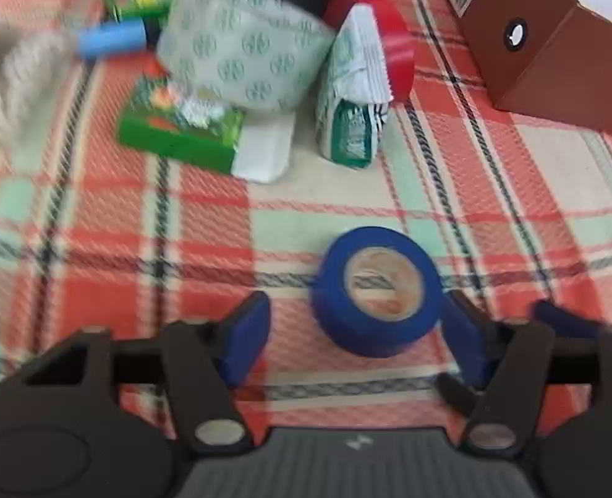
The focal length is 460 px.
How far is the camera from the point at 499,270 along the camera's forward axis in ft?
0.768

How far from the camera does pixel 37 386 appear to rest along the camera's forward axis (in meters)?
0.070

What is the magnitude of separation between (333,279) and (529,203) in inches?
6.18

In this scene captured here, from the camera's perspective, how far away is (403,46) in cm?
21.5

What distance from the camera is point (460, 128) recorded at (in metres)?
0.284

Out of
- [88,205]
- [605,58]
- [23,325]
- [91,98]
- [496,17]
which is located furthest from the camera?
[496,17]

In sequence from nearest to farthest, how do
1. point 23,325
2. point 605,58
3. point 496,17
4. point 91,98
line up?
1. point 23,325
2. point 91,98
3. point 605,58
4. point 496,17

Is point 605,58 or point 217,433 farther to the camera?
point 605,58

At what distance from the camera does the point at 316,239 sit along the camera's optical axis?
0.215 meters

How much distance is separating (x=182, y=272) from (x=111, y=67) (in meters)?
0.132

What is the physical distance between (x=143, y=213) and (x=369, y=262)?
0.103 meters

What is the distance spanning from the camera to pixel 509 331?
0.315ft

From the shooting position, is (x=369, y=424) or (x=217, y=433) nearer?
(x=217, y=433)

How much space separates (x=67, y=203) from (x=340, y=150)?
5.38 inches

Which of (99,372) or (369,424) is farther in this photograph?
(369,424)

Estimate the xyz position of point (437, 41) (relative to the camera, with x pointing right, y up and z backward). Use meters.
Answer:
(0.104, 0.165, -0.332)

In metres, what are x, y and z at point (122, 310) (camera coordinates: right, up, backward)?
(-0.073, -0.026, -0.173)

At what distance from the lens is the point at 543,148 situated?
0.992 ft

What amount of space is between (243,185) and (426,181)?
0.104m

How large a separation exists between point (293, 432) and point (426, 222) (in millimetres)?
189

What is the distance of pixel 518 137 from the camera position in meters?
0.299

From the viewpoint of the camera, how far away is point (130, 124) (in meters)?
0.196

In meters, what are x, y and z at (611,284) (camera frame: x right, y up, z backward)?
(0.194, -0.029, -0.250)
